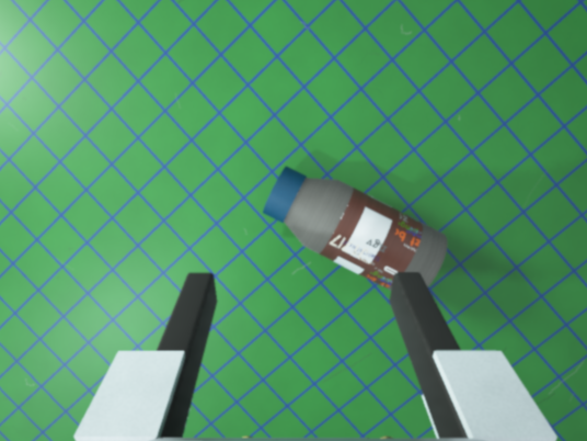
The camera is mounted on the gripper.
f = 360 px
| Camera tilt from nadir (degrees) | 5 |
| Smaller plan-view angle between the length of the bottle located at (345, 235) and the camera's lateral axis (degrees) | 27 |
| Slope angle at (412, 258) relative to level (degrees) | 4 |
